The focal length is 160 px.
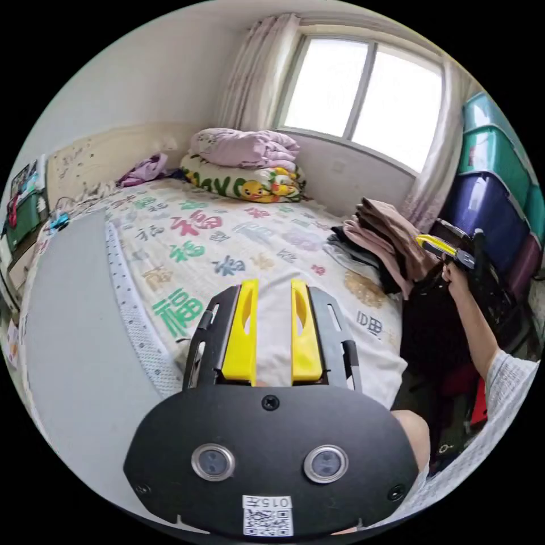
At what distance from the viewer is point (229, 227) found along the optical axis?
0.636 metres

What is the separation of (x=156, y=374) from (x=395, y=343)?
609 mm

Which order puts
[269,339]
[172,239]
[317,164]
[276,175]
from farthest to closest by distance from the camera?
[317,164]
[276,175]
[172,239]
[269,339]

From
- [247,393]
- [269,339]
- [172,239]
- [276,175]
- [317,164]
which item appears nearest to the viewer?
[247,393]

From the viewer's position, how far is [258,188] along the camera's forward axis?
88.0cm

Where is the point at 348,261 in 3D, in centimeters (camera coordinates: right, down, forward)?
(31.2, -6.9, 62.5)

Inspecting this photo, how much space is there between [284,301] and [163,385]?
0.283 m

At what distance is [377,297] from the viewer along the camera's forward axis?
508 millimetres

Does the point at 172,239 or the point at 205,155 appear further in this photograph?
the point at 205,155

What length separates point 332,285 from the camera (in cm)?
50.5

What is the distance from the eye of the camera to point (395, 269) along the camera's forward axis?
20.13 inches

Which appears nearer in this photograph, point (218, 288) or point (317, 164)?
point (218, 288)

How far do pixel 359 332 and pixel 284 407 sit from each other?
13.64 inches

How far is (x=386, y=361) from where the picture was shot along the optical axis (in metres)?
0.282

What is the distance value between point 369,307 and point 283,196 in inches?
36.65

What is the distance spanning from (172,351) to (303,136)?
5.649 feet

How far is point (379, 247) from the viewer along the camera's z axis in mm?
561

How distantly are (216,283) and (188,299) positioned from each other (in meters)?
0.084

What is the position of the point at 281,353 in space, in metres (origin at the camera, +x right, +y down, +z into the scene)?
(0.012, 0.128, 0.254)

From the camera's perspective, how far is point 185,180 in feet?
3.749

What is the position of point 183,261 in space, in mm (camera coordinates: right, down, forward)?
(-271, -47, 430)

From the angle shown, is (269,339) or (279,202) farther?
(279,202)

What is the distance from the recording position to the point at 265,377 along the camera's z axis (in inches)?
8.60
